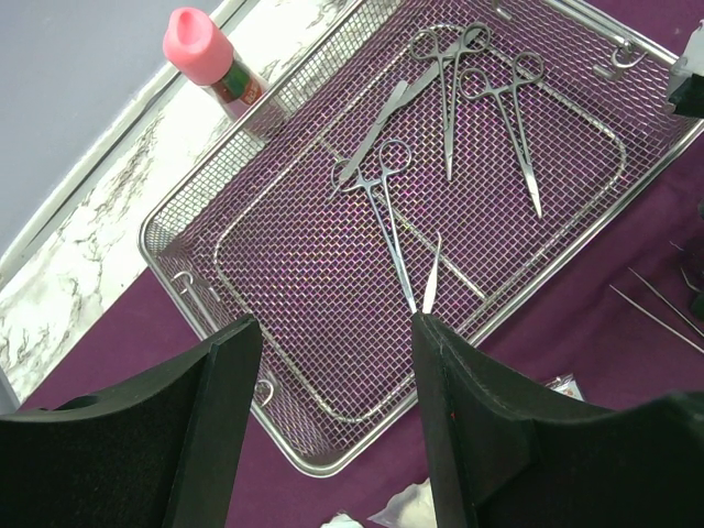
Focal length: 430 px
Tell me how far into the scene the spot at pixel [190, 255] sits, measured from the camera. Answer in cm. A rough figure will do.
Approx. 41 cm.
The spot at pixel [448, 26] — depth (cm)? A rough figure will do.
Approx. 38 cm.
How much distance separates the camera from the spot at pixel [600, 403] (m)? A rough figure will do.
Approx. 0.29 m.
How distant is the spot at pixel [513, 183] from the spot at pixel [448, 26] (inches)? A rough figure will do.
Approx. 6 in.
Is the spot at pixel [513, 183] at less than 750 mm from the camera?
Yes.
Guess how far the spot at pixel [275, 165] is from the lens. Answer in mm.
Approx. 401 mm.
